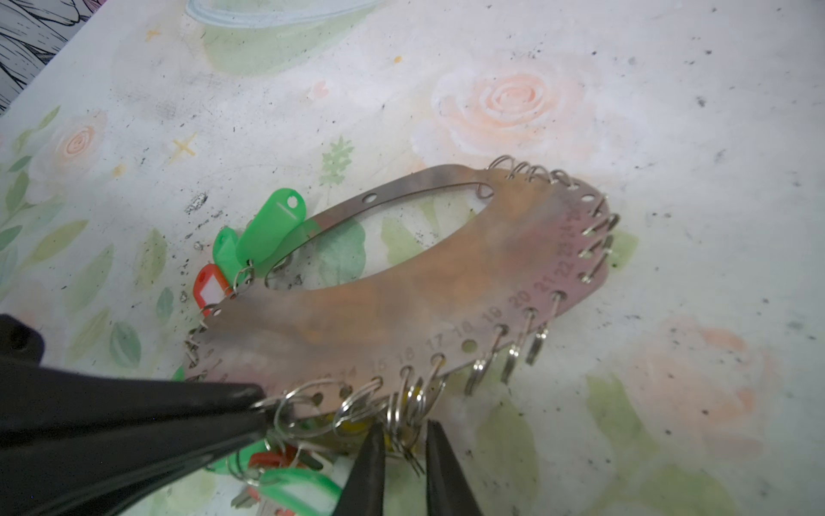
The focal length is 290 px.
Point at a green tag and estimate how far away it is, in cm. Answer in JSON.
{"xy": [282, 213], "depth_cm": 16.2}
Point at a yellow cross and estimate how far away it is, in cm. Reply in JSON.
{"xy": [181, 145], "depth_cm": 23.1}
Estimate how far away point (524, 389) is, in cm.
12.0
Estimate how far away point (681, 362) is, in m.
0.111
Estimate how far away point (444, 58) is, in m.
0.192
